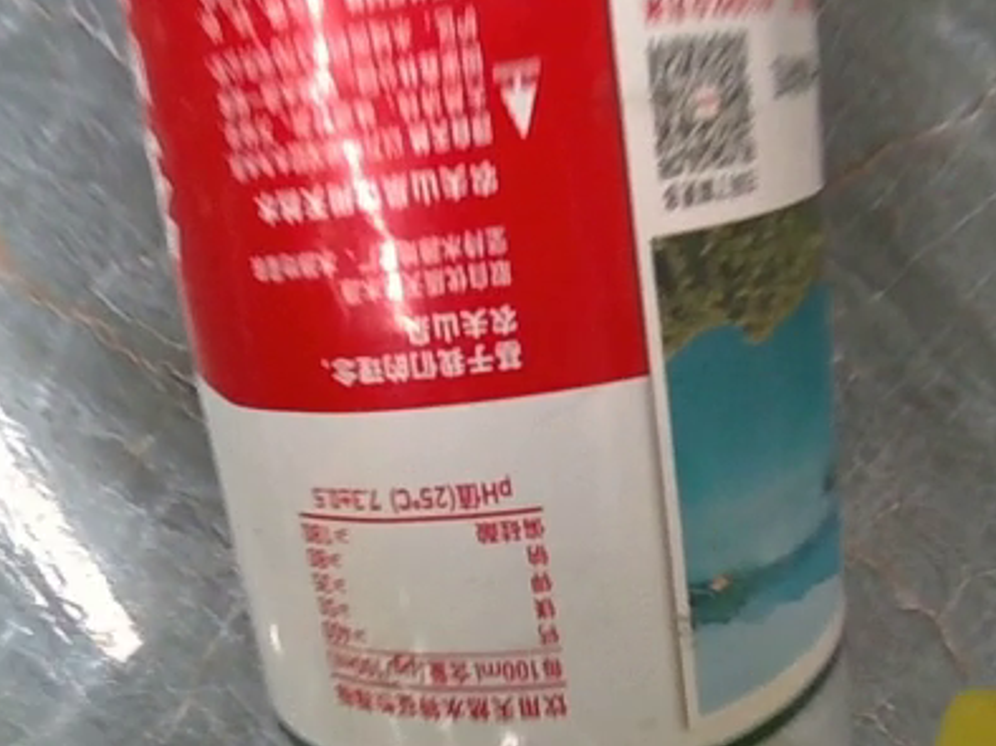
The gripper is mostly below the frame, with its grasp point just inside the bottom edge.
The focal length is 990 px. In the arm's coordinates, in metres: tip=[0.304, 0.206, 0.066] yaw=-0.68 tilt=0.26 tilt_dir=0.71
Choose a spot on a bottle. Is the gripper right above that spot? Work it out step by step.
Bottle: at (456, 271)
Going straight down, the gripper lands at: (443, 735)
Offset right in the image ≈ 0.001 m
Offset up in the image ≈ 0.045 m
Image right, in the arm's axes = (cos(yaw), sin(yaw)) = (cos(-0.68), sin(-0.68)) = (0.778, -0.629)
Image up, in the arm's axes = (-sin(yaw), cos(yaw)) = (0.629, 0.778)
Move = offset right × image right + offset up × image up = 0.001 × (0.778, -0.629) + 0.045 × (0.629, 0.778) = (0.029, 0.034) m
Goal = tip + move = (0.304, 0.206) + (0.029, 0.034) = (0.333, 0.240) m
Length of the move = √(0.029² + 0.034²) = 0.045 m
Lined up (within 0.02 m)? 0.045 ≥ 0.02, so no
